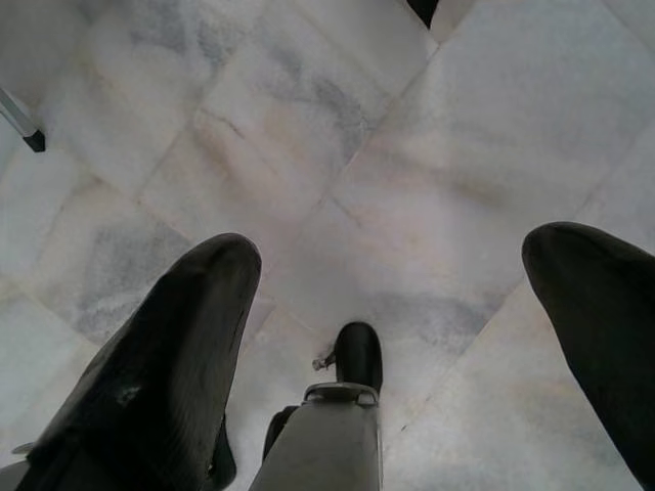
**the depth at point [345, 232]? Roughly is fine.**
Roughly 65cm from the viewpoint.

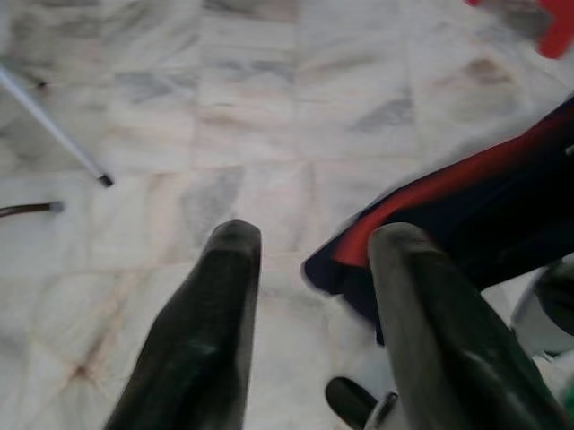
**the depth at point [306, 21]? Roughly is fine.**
Roughly 108cm from the viewpoint.

